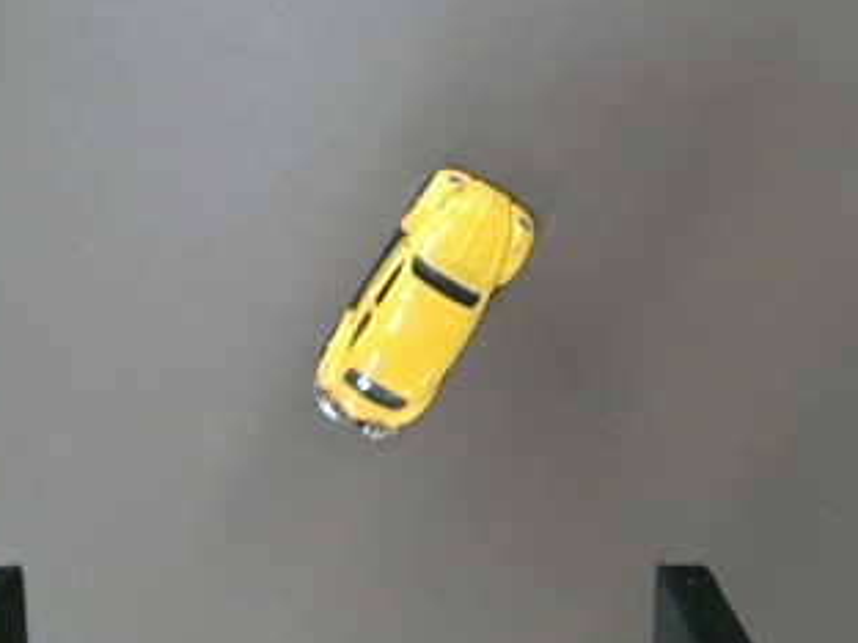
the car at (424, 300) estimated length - 11 centimeters
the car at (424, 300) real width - 4 centimeters
